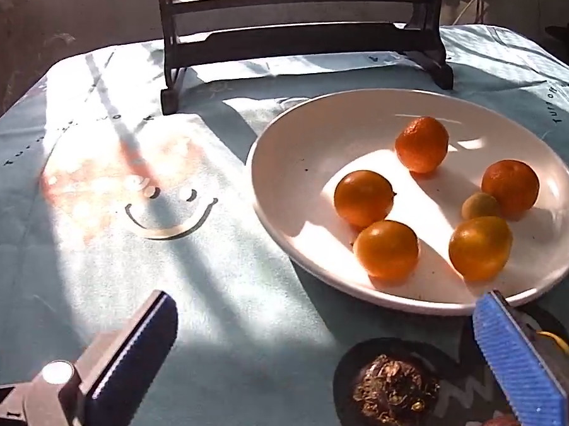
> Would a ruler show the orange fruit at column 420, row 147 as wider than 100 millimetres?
No.
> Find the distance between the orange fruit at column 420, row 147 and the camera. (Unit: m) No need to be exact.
Approx. 0.29 metres.
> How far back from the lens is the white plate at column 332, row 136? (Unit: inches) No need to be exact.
Approx. 14 inches.
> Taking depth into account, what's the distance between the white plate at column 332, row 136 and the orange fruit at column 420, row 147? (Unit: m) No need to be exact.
Approx. 0.09 metres.
